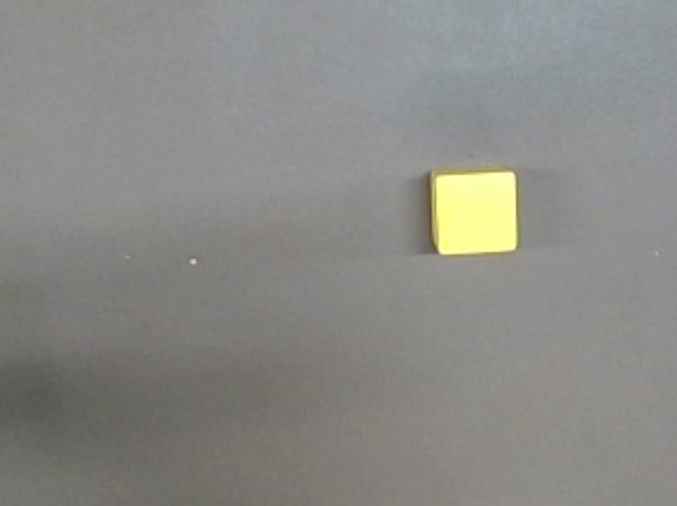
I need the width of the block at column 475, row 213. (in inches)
2.2
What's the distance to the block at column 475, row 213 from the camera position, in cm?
55.9
